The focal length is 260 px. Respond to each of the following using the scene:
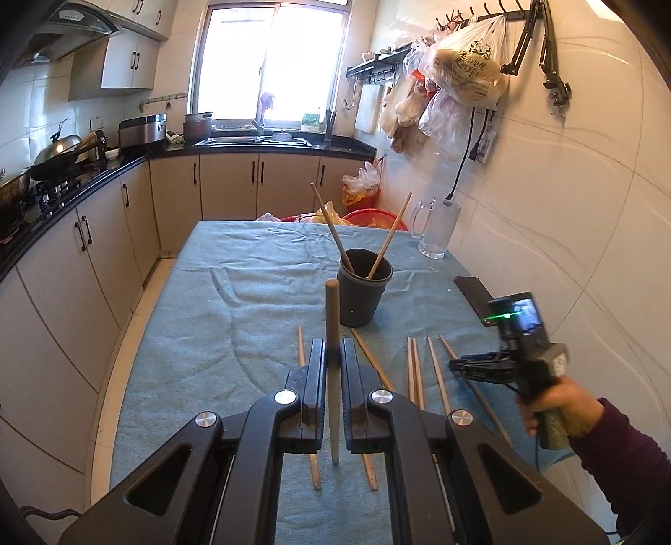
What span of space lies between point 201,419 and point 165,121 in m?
1.88

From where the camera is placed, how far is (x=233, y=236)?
0.57 meters

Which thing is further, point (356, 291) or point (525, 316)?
point (356, 291)

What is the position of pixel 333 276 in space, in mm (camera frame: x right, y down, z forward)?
(0, -6, 514)

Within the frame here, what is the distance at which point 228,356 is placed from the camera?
1.057ft

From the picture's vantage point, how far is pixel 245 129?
165.8 centimetres

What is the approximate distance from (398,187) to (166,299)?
46.00 inches

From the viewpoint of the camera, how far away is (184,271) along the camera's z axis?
0.44 metres

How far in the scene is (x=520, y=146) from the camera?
0.51m

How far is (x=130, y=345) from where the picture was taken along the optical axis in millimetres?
991

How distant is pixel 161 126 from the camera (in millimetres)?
1149

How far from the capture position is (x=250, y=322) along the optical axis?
0.38m

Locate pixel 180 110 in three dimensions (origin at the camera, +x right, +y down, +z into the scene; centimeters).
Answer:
(-118.1, -130.9, 141.3)

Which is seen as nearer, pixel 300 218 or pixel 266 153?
pixel 300 218

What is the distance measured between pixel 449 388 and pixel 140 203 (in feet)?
5.46

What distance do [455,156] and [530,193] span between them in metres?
0.32

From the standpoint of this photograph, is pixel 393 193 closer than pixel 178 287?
No
